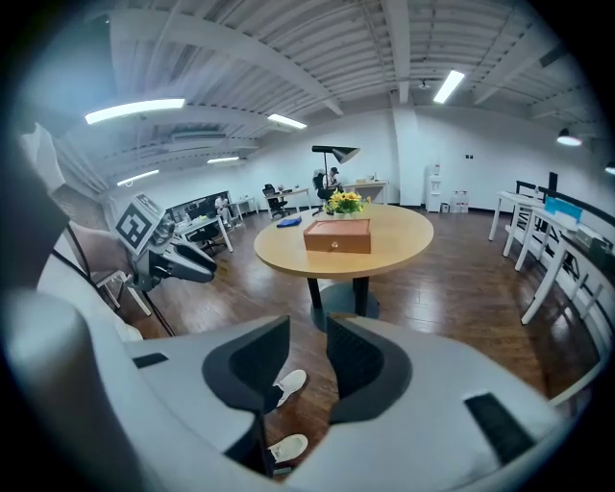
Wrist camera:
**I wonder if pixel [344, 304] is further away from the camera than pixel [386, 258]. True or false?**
true

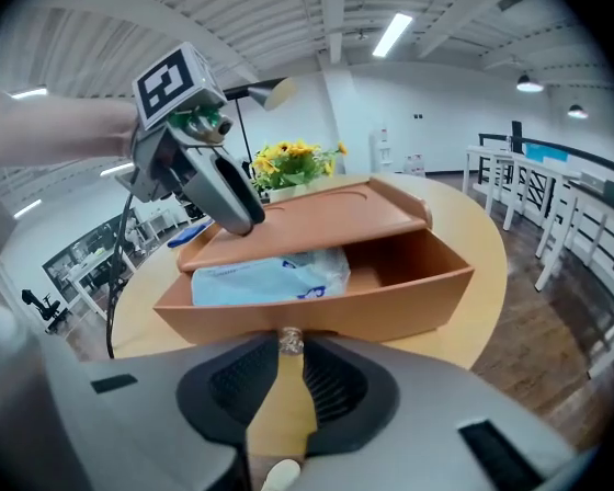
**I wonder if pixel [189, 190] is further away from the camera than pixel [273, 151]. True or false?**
false

